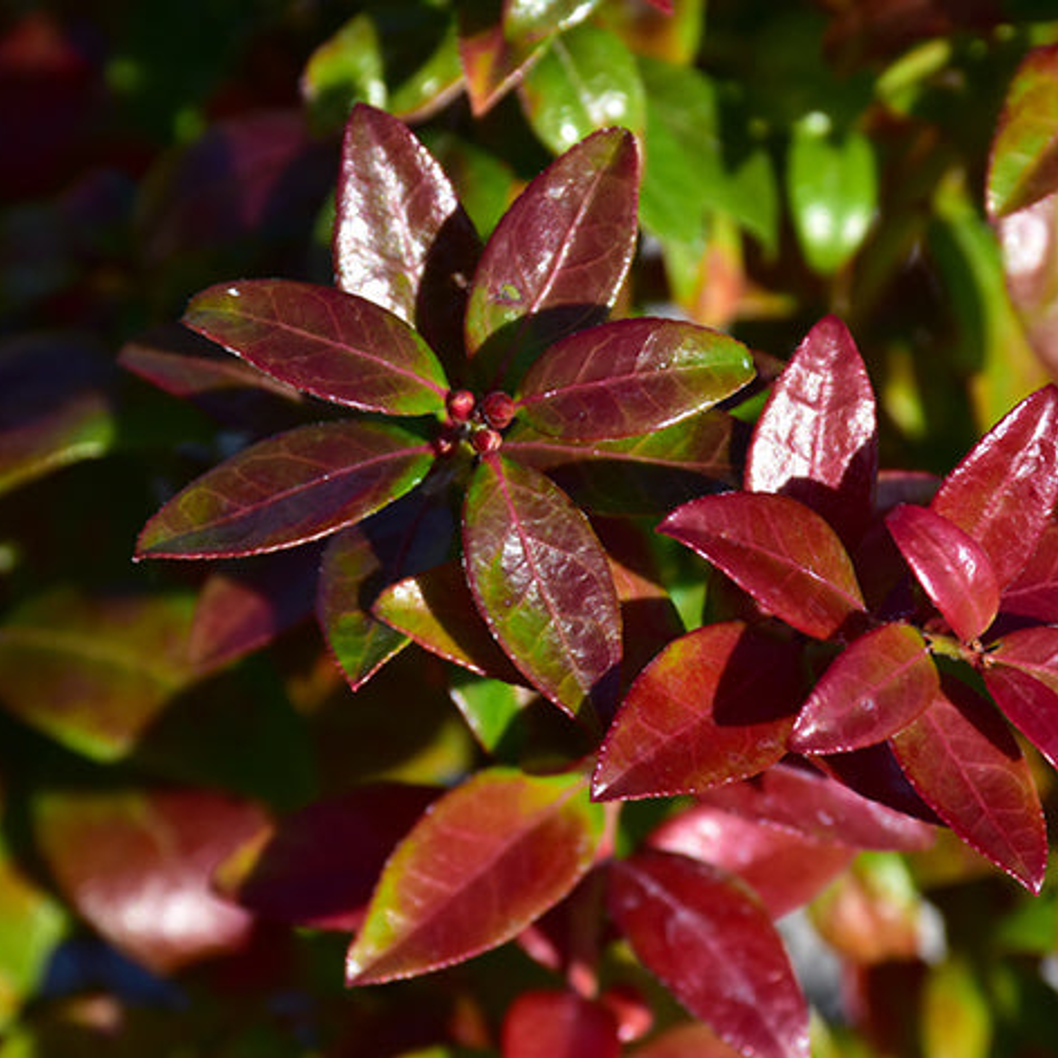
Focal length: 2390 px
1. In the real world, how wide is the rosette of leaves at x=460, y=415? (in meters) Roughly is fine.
0.08 m.
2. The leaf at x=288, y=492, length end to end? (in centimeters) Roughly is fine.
4 cm.
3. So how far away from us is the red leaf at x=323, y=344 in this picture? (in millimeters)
313 mm.
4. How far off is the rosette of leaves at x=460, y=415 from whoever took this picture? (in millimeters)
320 mm.
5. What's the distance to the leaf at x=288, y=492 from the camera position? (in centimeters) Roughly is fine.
31 cm.
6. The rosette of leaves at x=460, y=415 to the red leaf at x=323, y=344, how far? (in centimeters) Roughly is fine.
2 cm.
